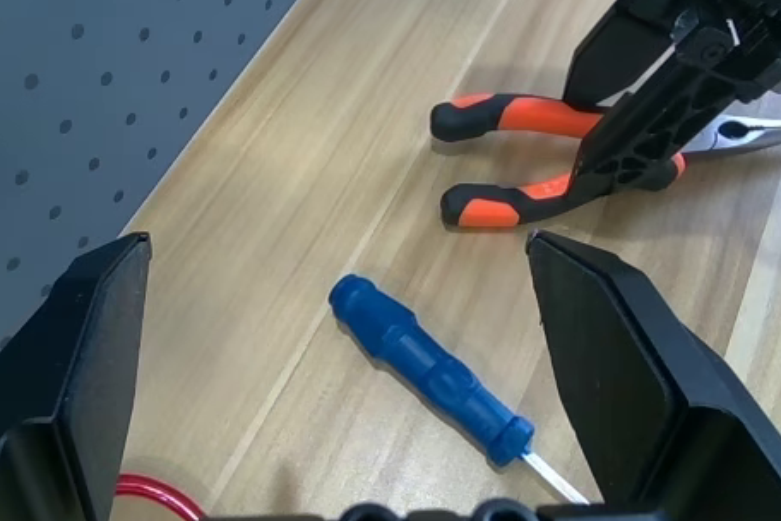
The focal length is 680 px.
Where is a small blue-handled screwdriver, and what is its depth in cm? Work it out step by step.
Location: (384, 326)
Edges: (443, 413), (477, 377)
Apparent size = √((477 - 443)² + (413 - 377)²) = 50 px
Actual size ≈ 1.8 cm
Depth = focal length × actual size / apparent size = 680 × 1.8 / 50 = 24.5 cm
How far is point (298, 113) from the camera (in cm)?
32.6
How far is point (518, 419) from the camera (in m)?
0.24
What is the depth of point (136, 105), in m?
0.28
